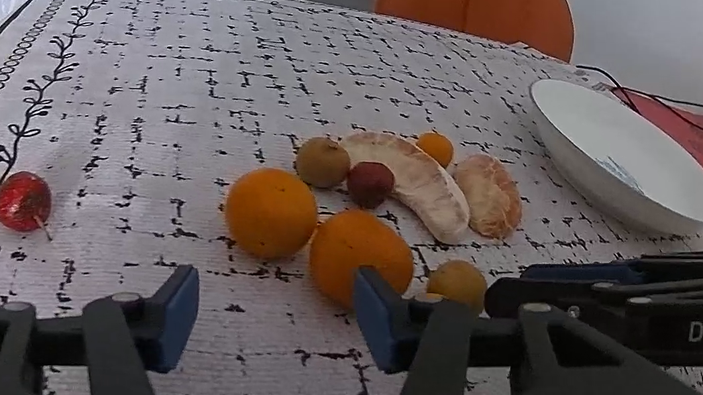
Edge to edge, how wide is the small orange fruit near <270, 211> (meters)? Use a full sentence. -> The real-world width of the small orange fruit near <270, 211> is close to 0.038 m.
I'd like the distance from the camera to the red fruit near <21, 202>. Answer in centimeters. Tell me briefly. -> The red fruit near <21, 202> sits 18.3 cm from the camera.
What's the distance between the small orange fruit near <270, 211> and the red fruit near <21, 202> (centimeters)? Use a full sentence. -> A string stretched from the small orange fruit near <270, 211> to the red fruit near <21, 202> would measure 10.3 cm.
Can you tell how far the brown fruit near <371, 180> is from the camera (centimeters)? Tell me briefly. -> The depth of the brown fruit near <371, 180> is 25.0 cm.
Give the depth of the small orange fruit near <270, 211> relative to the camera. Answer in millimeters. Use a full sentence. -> Along the camera's viewing axis, the small orange fruit near <270, 211> is 199 mm out.
